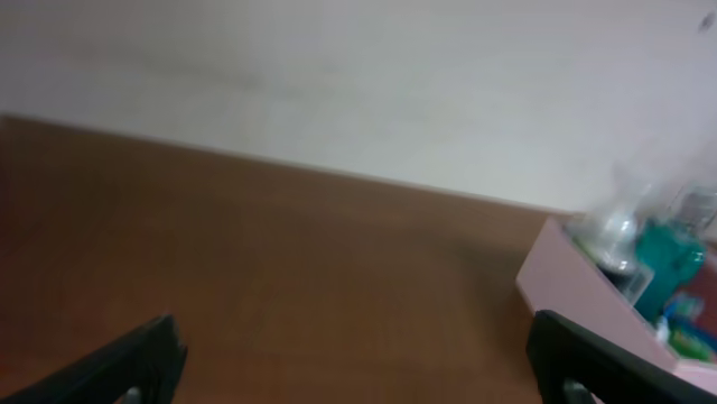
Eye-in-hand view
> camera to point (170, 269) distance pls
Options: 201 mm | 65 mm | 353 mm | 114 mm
353 mm
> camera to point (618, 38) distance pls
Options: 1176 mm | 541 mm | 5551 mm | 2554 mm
541 mm
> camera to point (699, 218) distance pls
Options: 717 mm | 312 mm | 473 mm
312 mm
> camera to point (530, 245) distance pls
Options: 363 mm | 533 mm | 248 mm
533 mm
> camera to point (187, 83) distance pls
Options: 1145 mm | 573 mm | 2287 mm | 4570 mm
573 mm
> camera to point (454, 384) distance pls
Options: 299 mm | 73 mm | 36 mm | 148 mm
299 mm
